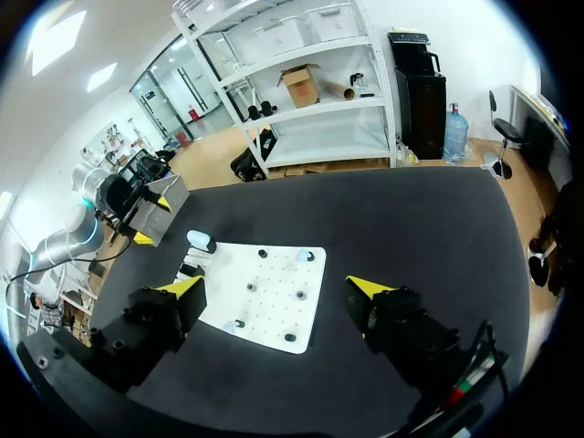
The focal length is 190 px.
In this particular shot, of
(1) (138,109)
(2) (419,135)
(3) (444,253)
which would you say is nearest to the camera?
(3) (444,253)

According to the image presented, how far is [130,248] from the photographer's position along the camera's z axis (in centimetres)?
54.1

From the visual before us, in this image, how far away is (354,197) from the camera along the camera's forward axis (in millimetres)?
330

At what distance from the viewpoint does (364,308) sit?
81 millimetres

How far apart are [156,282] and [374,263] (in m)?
0.464

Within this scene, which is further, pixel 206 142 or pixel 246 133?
pixel 206 142

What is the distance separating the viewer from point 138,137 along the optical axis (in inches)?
123.08

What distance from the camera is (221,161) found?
97.94 inches

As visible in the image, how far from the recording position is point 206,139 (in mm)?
3545

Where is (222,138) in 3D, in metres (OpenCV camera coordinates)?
(-1.040, -1.328, 3.152)

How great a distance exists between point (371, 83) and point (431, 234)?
149.9 cm

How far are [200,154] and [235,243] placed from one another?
317.1 cm

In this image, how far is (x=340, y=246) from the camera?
0.280 meters

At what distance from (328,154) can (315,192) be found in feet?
3.896

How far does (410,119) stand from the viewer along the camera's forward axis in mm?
1035

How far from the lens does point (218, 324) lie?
10.19 inches

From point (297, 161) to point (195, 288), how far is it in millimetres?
1551

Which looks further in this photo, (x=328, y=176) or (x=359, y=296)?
(x=328, y=176)

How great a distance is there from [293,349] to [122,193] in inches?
17.02

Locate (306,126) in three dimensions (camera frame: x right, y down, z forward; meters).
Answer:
(0.251, -0.855, 1.766)

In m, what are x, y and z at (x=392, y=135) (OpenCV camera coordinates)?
(0.763, -0.527, 1.080)

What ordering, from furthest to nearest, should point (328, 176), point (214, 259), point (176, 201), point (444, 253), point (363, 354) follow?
point (176, 201)
point (328, 176)
point (214, 259)
point (444, 253)
point (363, 354)

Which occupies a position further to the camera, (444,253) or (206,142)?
(206,142)
